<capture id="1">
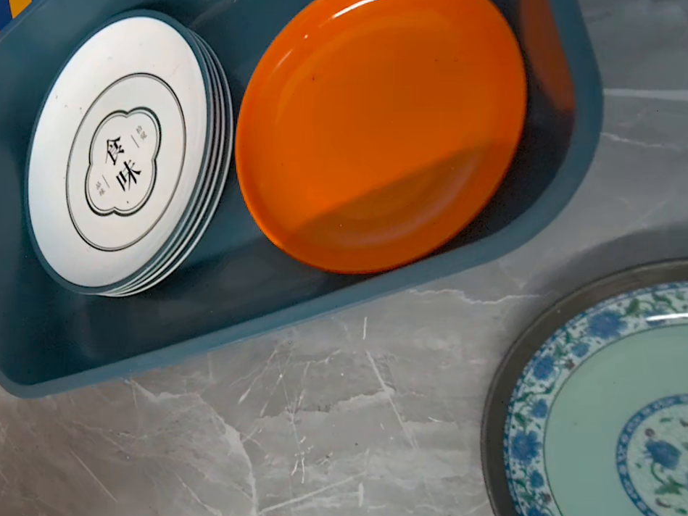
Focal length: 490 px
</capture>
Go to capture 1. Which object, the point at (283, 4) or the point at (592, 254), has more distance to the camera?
point at (283, 4)
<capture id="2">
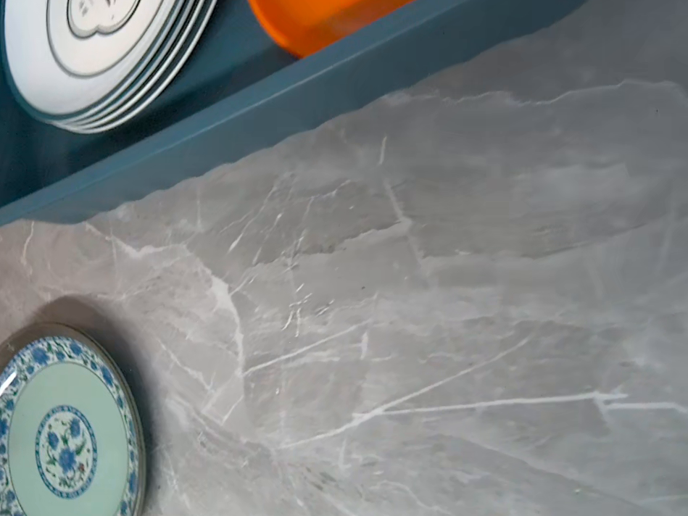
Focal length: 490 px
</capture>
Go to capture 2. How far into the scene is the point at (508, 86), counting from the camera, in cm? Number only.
22
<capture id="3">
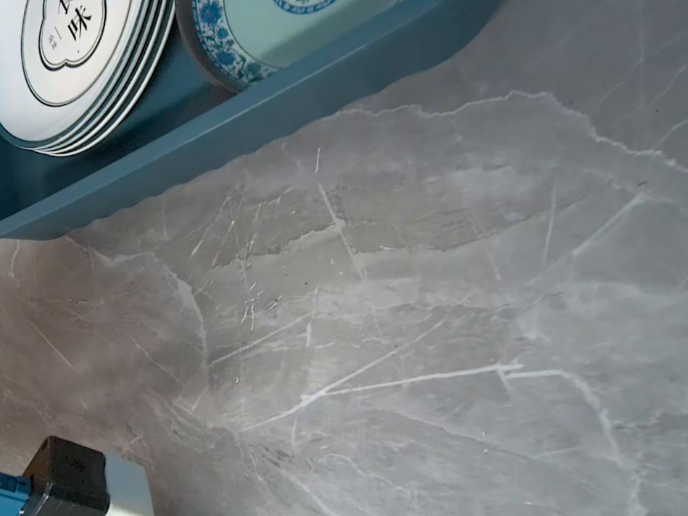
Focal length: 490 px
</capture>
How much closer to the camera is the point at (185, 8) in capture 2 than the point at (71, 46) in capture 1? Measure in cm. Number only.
10
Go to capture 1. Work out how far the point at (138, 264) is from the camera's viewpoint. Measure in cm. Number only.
29
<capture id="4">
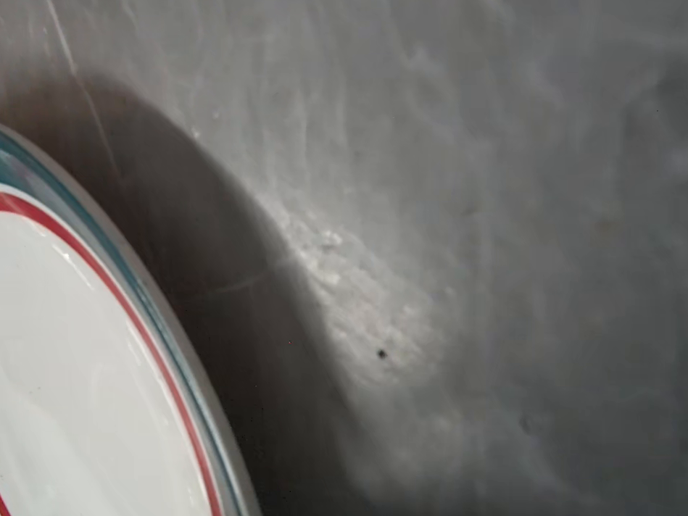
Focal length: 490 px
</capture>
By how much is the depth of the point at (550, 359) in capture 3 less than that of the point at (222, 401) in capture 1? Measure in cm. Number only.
8
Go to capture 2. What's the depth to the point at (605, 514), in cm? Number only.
19
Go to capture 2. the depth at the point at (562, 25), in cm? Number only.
22
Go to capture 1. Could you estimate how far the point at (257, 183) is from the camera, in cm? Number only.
29
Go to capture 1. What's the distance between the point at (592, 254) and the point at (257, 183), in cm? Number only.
17
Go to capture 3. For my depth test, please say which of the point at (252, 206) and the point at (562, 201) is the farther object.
point at (252, 206)
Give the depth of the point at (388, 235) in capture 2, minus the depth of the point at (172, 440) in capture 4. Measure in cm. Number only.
13
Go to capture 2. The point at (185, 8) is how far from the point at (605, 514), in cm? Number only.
26
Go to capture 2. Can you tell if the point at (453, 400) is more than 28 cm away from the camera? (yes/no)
no
